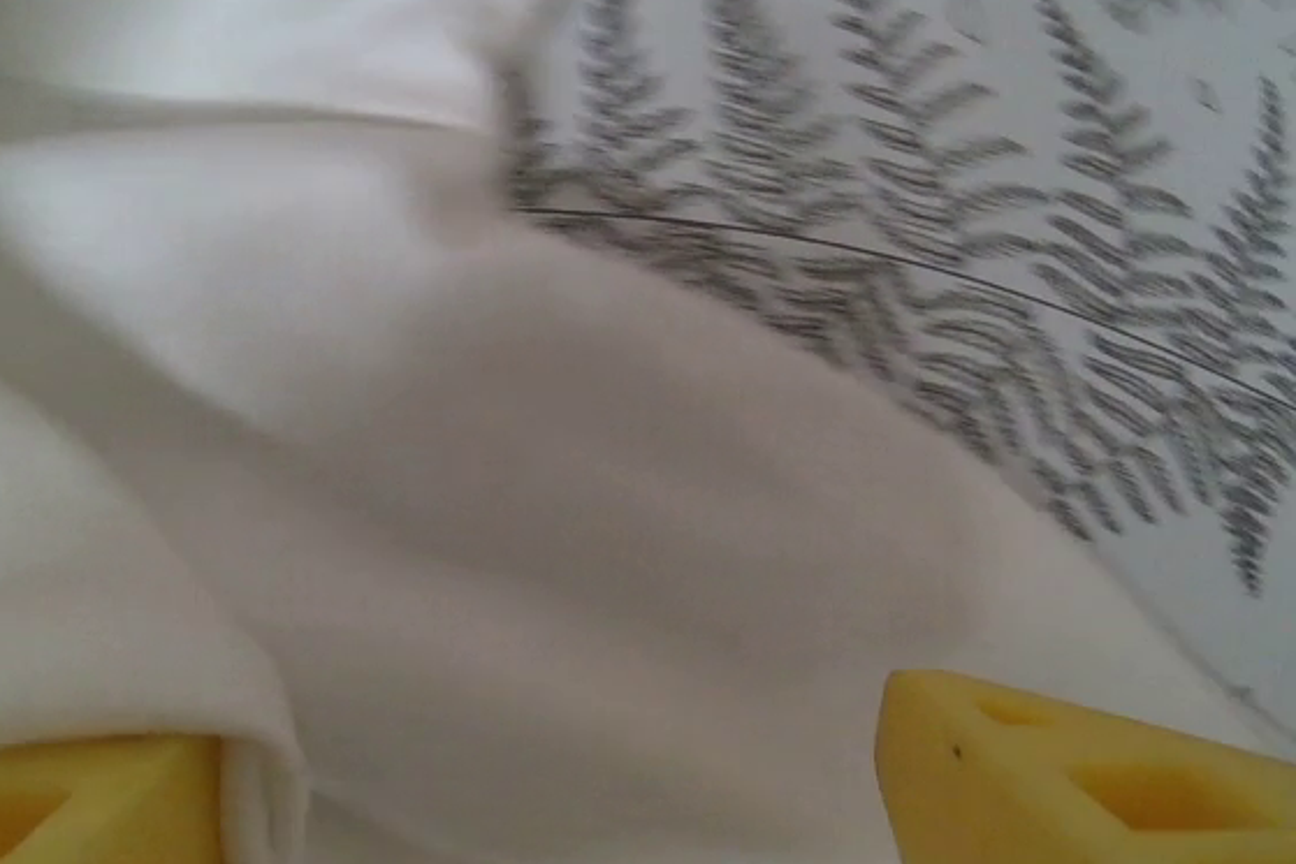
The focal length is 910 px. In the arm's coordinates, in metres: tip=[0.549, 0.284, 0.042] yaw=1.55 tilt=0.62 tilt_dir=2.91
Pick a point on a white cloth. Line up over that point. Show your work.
White cloth: pixel (541, 545)
Spot straight below the gripper: (549, 688)
Error right in the picture ~ -0.001 m
Error up in the picture ~ 0.017 m
Picture right, in the arm's axes = (cos(yaw), sin(yaw)) = (cos(1.55), sin(1.55)) = (0.021, 1.000)
Picture up, in the arm's axes = (-sin(yaw), cos(yaw)) = (-1.000, 0.021)
Move = error right * picture right + error up * picture up = -0.001 * (0.021, 1.000) + 0.017 * (-1.000, 0.021) = (-0.017, -0.001) m
Goal = tip + move = (0.549, 0.284) + (-0.017, -0.001) = (0.532, 0.283) m
Length of the move = sqrt((-0.017)**2 + (-0.001)**2) = 0.017 m
Lined up already (within 0.02 m)? 0.017 < 0.02, so yes
